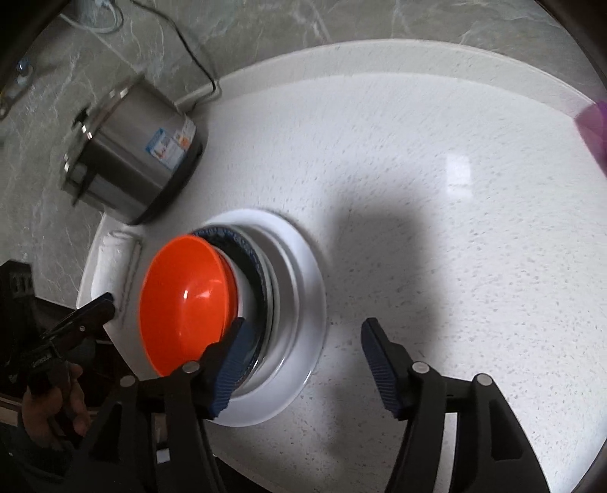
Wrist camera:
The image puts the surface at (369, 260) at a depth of 0.186 meters.
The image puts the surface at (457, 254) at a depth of 0.157 meters.
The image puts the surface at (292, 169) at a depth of 0.252 meters.
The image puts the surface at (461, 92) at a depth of 0.196 meters.
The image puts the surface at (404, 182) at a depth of 0.194 meters.
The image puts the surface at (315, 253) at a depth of 0.207 meters.
